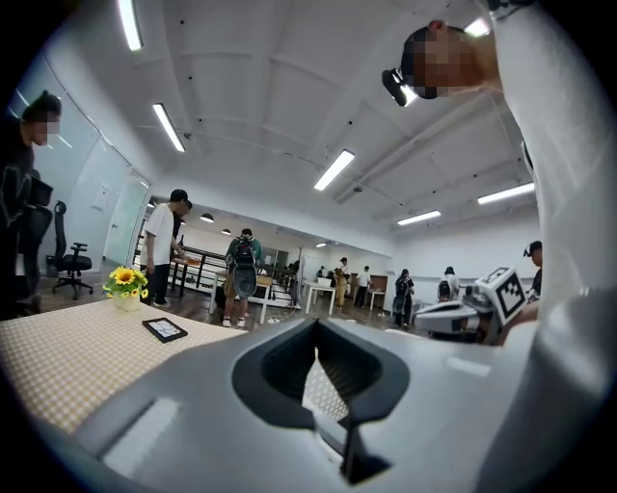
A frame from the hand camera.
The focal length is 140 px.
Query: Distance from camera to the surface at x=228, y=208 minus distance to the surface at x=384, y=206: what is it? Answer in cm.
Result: about -87 cm
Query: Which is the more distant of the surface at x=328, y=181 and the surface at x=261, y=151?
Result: the surface at x=261, y=151
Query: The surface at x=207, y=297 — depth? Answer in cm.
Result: about 280 cm
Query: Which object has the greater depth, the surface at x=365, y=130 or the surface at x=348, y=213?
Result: the surface at x=348, y=213
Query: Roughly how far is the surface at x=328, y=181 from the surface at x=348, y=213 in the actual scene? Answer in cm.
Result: about 215 cm
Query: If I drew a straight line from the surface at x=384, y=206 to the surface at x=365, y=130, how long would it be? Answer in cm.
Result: about 257 cm
